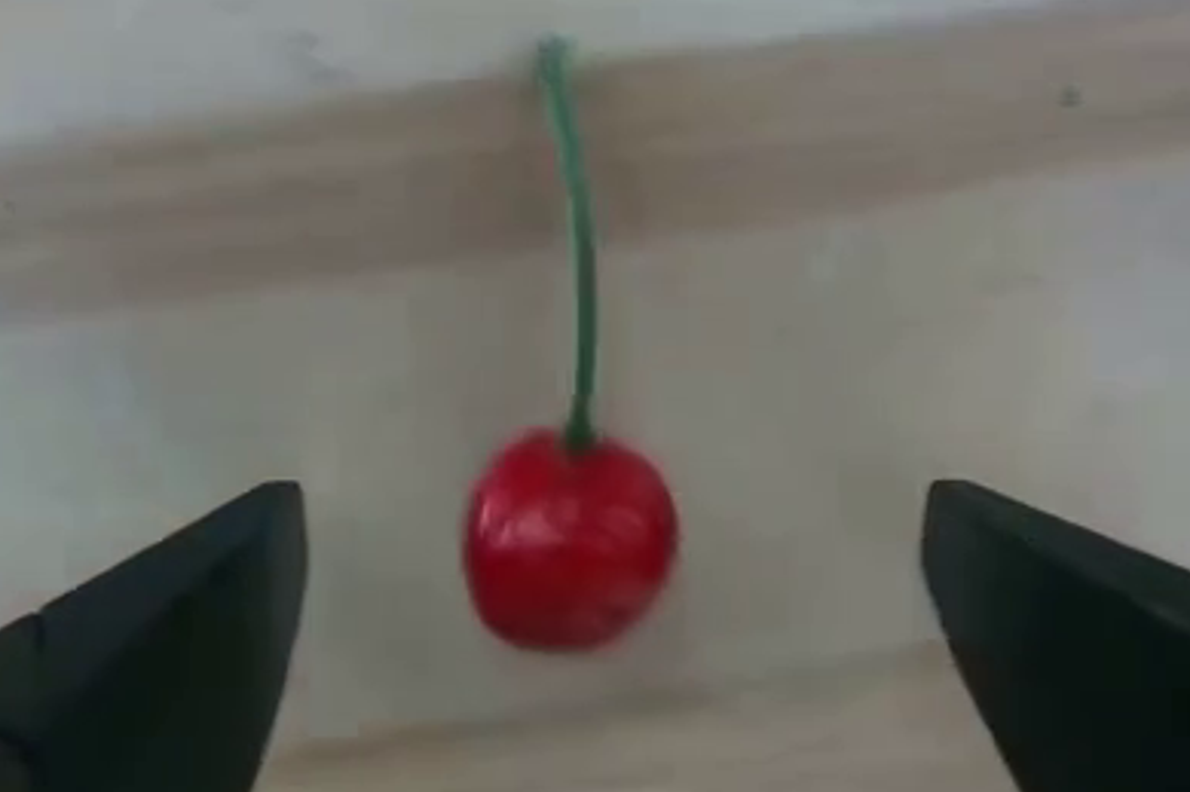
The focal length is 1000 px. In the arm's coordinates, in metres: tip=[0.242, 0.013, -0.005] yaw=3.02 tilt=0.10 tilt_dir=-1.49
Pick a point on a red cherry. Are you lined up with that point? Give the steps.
Red cherry: at (570, 542)
Going straight down, the gripper lands at: (645, 521)
Error right in the picture ≈ -0.008 m
Error up in the picture ≈ 0.003 m
Picture right, in the arm's axes = (cos(yaw), sin(yaw)) = (cos(3.02), sin(3.02)) = (-0.993, 0.121)
Picture up, in the arm's axes = (-sin(yaw), cos(yaw)) = (-0.121, -0.993)
Move = error right × picture right + error up × picture up = -0.008 × (-0.993, 0.121) + 0.003 × (-0.121, -0.993) = (0.008, -0.004) m
Goal = tip + move = (0.242, 0.013) + (0.008, -0.004) = (0.250, 0.009) m
Length of the move = √(0.008² + (-0.004)²) = 0.009 m
Lined up (within 0.02 m)? 0.009 < 0.02, so yes
